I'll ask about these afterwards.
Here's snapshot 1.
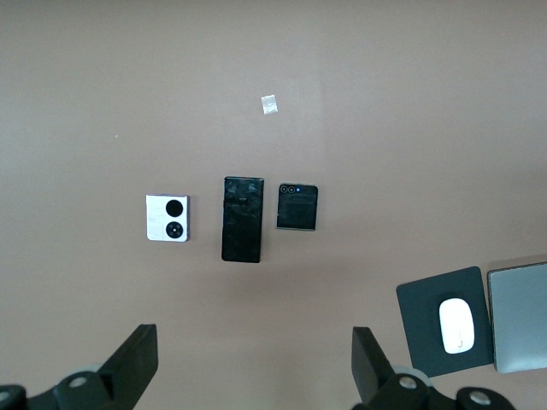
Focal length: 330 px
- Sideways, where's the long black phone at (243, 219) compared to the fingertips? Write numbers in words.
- Left: fifty-one millimetres.
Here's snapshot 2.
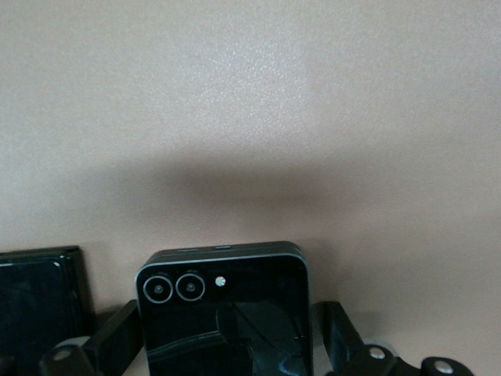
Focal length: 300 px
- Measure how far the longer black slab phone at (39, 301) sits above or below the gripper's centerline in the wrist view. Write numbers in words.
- Up: nineteen millimetres.
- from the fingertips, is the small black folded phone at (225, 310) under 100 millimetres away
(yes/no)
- Yes.
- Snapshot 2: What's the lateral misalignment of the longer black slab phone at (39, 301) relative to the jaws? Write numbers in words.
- Left: eighty millimetres.
